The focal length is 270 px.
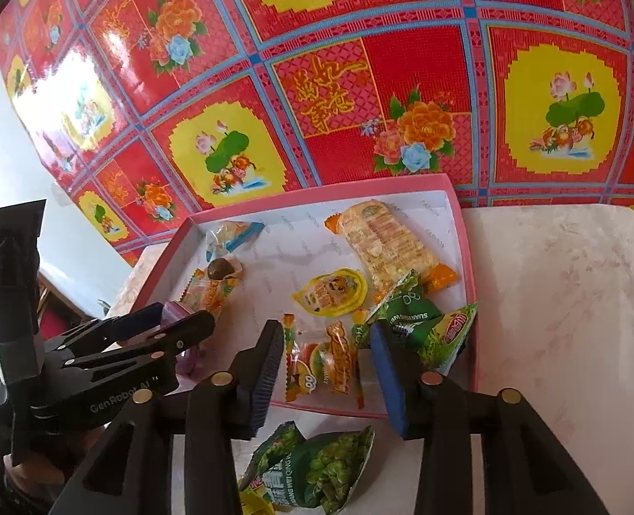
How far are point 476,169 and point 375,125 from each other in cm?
8.9

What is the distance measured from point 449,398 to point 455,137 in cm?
17.8

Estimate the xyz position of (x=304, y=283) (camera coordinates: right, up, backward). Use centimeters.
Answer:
(-1.0, -2.0, -21.0)

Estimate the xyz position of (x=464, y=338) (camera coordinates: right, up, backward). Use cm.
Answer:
(6.5, -3.6, -10.4)

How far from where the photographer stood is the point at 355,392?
0.410 ft

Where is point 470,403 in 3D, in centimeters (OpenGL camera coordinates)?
(4.7, -4.6, -6.6)

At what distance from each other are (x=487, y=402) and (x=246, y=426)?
0.240ft

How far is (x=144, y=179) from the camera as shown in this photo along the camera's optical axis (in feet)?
0.876

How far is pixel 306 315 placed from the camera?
0.606ft

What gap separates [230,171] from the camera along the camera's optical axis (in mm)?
242

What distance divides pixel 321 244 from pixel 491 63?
19.5 centimetres

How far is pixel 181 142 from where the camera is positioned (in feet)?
0.730

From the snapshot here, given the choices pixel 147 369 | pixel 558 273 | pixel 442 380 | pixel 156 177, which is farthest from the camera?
pixel 156 177

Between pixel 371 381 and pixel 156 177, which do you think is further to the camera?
pixel 156 177

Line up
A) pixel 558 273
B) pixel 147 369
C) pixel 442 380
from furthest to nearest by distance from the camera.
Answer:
pixel 558 273 → pixel 147 369 → pixel 442 380

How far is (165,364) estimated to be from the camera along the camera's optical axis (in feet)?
0.364

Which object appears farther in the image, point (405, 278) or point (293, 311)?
point (293, 311)

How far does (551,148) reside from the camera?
14.1 centimetres

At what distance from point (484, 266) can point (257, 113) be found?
0.205 meters

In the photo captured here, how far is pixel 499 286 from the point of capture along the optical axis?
150 mm

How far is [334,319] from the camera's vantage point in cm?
16.4

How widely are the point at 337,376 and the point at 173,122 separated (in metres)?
0.246
